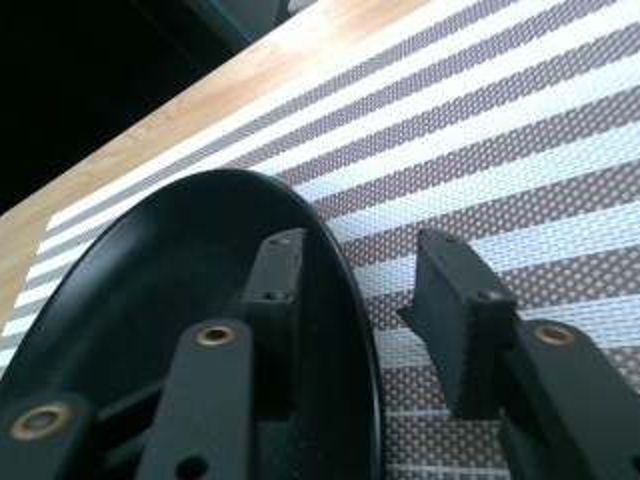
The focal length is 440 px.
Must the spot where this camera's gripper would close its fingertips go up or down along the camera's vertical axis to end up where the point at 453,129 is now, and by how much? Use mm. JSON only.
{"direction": "up", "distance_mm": 44}

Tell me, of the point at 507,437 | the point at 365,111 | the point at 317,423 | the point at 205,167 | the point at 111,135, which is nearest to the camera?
the point at 507,437

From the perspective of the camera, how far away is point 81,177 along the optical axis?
36.9cm

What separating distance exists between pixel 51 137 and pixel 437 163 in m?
1.309

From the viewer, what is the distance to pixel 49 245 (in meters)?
0.342

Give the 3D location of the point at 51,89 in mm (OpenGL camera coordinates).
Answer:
(-705, 396, -1140)

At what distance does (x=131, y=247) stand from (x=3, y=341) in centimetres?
18.5

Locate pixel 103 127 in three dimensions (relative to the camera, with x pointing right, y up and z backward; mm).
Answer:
(-622, 324, -1248)

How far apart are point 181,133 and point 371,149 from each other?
0.162 metres

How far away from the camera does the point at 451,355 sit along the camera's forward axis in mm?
78

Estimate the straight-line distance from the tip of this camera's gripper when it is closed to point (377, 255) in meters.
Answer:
0.032

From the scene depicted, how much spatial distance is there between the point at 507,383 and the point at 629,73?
101 mm

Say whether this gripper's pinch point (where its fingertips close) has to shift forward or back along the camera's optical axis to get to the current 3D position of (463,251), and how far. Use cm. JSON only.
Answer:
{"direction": "back", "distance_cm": 2.7}

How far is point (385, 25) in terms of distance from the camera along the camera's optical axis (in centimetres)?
19.7

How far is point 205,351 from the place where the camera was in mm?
66

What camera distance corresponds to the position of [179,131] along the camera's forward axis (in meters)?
0.286

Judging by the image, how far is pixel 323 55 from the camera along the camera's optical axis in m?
0.218

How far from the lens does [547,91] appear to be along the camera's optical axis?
0.429ft

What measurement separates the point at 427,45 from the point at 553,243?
10.2cm

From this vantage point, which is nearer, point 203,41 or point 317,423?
point 317,423

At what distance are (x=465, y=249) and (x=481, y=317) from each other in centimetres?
2.0

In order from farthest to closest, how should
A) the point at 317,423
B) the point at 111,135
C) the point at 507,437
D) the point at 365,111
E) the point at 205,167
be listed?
the point at 111,135 → the point at 205,167 → the point at 365,111 → the point at 317,423 → the point at 507,437

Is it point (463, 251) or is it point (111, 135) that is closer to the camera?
point (463, 251)

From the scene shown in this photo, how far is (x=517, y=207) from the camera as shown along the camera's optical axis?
121 mm

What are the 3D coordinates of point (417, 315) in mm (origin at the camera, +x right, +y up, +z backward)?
(23, -18, -101)

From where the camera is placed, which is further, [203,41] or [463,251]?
[203,41]

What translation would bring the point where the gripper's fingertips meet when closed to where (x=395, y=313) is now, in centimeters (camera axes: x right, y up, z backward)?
(1.2, -1.5, -1.8)
